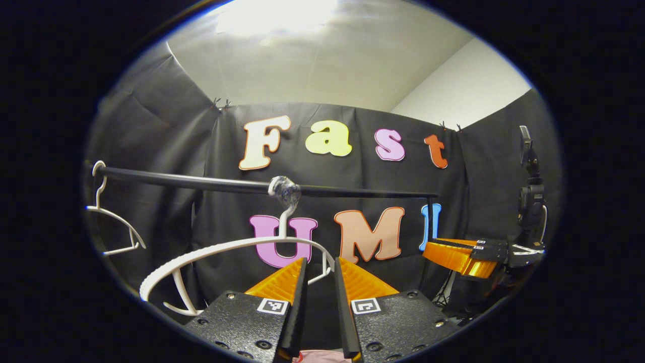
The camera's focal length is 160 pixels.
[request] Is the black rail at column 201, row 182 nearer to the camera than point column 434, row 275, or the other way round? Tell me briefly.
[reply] Pretty sure it's the black rail at column 201, row 182.
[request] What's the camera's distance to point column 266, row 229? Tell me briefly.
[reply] Its depth is about 24.8 inches.
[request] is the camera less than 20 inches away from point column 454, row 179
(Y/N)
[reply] N
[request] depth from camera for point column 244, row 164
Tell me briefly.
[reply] Depth: 27.4 inches.
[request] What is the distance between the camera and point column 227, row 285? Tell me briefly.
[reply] 20.1 inches from the camera.
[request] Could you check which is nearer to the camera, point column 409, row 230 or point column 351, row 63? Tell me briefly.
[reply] Pretty sure it's point column 409, row 230.
